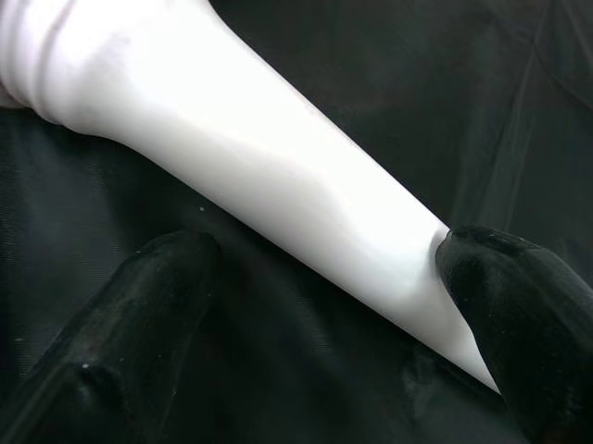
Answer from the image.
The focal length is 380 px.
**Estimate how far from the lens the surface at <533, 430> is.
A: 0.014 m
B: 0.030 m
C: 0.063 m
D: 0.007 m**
C

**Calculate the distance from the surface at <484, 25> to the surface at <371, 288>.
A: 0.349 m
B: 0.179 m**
B

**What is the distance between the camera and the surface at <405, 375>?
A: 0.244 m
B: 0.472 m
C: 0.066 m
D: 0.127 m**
D

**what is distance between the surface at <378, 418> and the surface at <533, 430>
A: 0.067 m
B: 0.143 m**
A

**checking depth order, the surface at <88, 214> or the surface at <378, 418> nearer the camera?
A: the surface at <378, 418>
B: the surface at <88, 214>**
B

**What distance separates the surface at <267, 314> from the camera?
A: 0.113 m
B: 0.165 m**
A

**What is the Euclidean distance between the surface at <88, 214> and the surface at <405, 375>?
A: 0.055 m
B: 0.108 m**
B

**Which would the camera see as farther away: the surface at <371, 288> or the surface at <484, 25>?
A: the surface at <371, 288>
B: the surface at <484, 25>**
B

